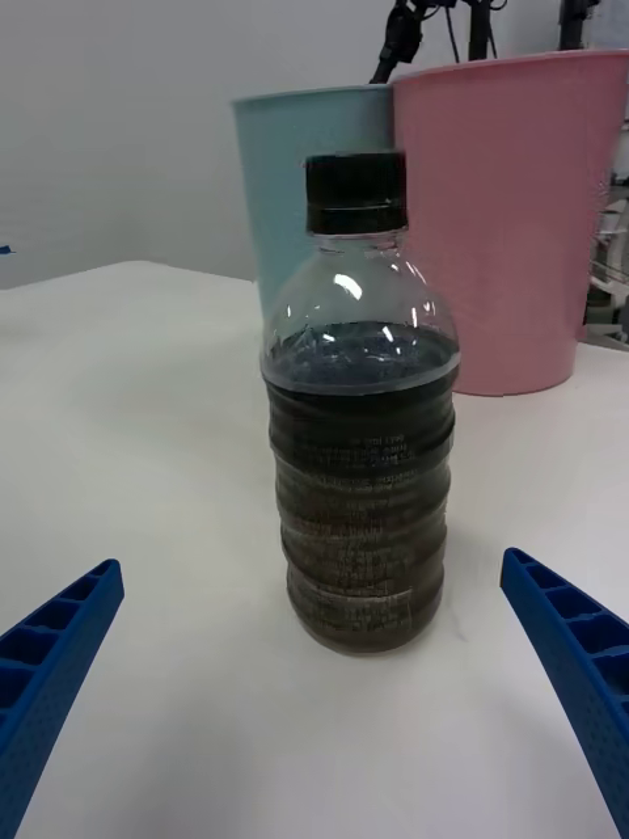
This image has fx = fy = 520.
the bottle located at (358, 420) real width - 6.3 centimetres
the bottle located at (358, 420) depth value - 15.8 centimetres
